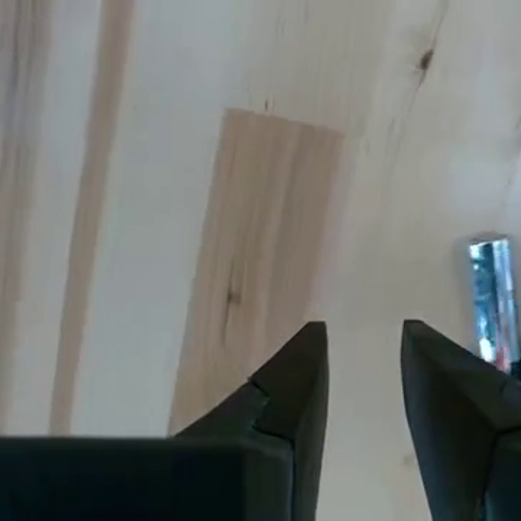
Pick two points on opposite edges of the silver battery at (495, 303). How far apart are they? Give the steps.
True size ~ 1.3 cm
Opposite edges: (474, 307), (515, 301)
Apparent size = sqrt((515 - 474)**2 + (307 - 301)**2) = 41 px
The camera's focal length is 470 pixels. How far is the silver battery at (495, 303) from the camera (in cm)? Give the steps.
Depth = focal length * true size / apparent size = 470 * 1.3 / 41 = 14.9 cm
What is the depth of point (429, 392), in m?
0.084
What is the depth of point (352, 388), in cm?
15.5
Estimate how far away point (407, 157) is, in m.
0.141
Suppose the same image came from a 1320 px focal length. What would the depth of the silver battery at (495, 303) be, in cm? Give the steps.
Depth = focal length * true size / apparent size = 1320 * 1.3 / 41 = 41.9 cm
